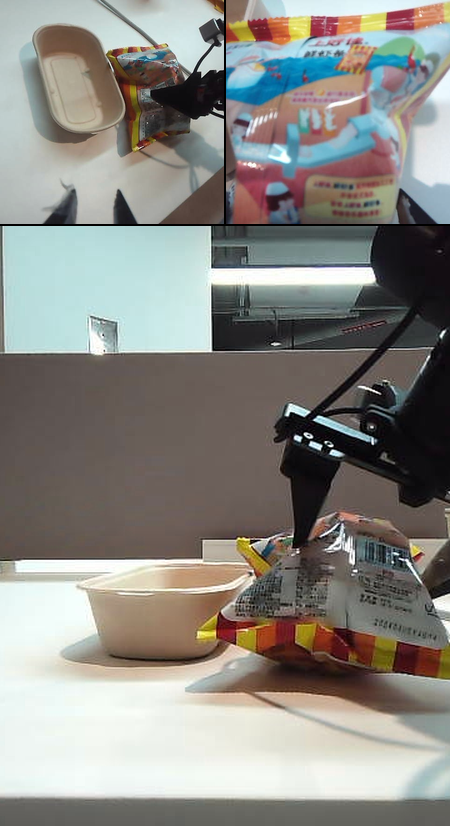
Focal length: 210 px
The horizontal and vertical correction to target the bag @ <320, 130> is 0.5 cm to the right and 4.4 cm up.
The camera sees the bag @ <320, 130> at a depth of 6.3 cm.
